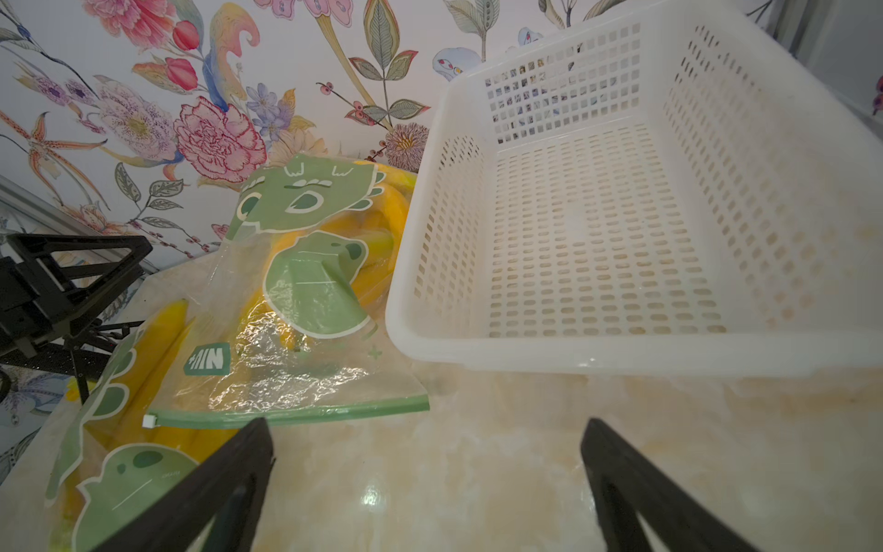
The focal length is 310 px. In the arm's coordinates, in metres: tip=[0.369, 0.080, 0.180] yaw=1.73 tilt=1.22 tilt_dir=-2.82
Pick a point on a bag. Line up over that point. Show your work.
Bag: at (289, 355)
Going straight down, the gripper lands at: (531, 505)
Error right in the image ≈ -0.159 m
Error up in the image ≈ 0.089 m
Image right, in the arm's axes = (cos(yaw), sin(yaw)) = (cos(1.73), sin(1.73)) = (-0.159, 0.987)
Image up, in the arm's axes = (-sin(yaw), cos(yaw)) = (-0.987, -0.159)
Move = error right * image right + error up * image up = -0.159 * (-0.159, 0.987) + 0.089 * (-0.987, -0.159) = (-0.063, -0.171) m
Goal = tip + move = (0.369, 0.080) + (-0.063, -0.171) = (0.306, -0.091) m
Distance to move = sqrt((-0.063)^2 + (-0.171)^2) = 0.182 m
Lined up before the move (within 0.02 m)? 0.182 >= 0.02, so no
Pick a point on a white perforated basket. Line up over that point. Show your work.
White perforated basket: at (645, 217)
Going straight down, the gripper lands at: (531, 505)
Error right in the image ≈ 0.147 m
Error up in the image ≈ 0.196 m
Image right, in the arm's axes = (cos(yaw), sin(yaw)) = (cos(1.73), sin(1.73)) = (-0.159, 0.987)
Image up, in the arm's axes = (-sin(yaw), cos(yaw)) = (-0.987, -0.159)
Move = error right * image right + error up * image up = 0.147 * (-0.159, 0.987) + 0.196 * (-0.987, -0.159) = (-0.217, 0.114) m
Goal = tip + move = (0.369, 0.080) + (-0.217, 0.114) = (0.152, 0.194) m
Distance to move = sqrt((-0.217)^2 + 0.114^2) = 0.245 m
Lined up before the move (within 0.02 m)? 0.245 >= 0.02, so no
